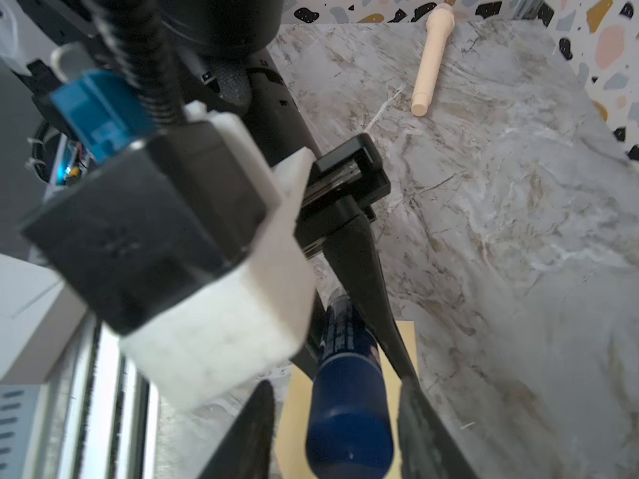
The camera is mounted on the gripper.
Question: Could you work out how far sideways the hand has to go to line up with the dark blue glue-stick tube in cm?
Answer: Right 0.4 cm

